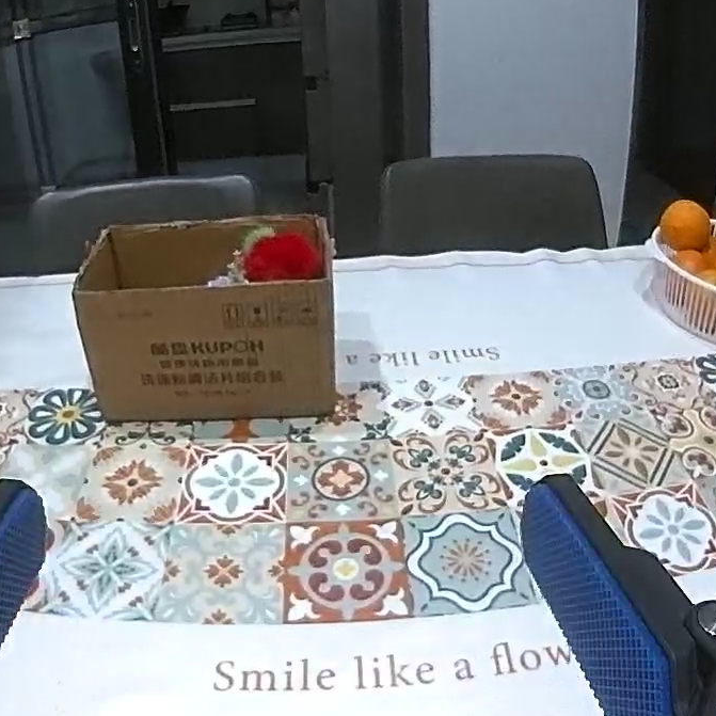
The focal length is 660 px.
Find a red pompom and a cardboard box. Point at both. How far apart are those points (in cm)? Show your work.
Red pompom: at (272, 257), depth ≈ 64.5 cm
Cardboard box: at (172, 344), depth ≈ 58.8 cm
Gap across the image ≈ 12.1 cm
Depth gap = 64.5 − 58.8 = 5.7 cm
Distance = √(gap across the image² + depth gap²) = √(12.1² + 5.7²) = 13.4 cm
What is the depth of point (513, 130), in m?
1.639
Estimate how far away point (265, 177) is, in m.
3.469
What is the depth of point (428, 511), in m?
0.511
